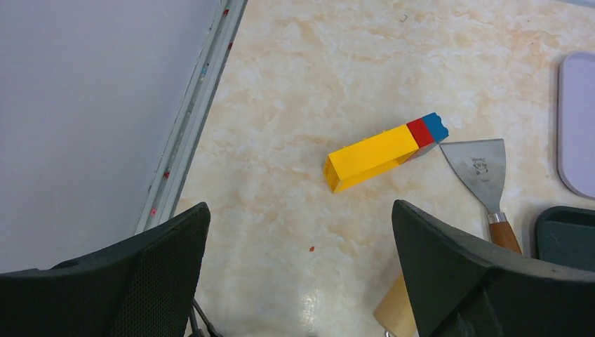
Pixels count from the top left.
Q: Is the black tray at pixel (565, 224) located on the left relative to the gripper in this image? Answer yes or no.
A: no
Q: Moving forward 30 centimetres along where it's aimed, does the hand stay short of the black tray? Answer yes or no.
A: no
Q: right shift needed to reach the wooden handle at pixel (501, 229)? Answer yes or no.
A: yes
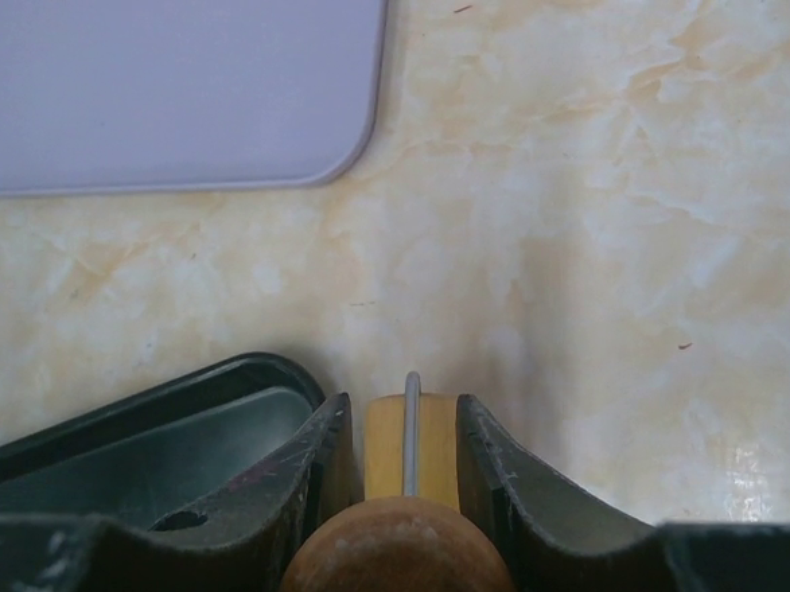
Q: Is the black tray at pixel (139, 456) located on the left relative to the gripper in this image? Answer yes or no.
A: yes
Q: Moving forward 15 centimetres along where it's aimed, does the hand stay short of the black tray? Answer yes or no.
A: no
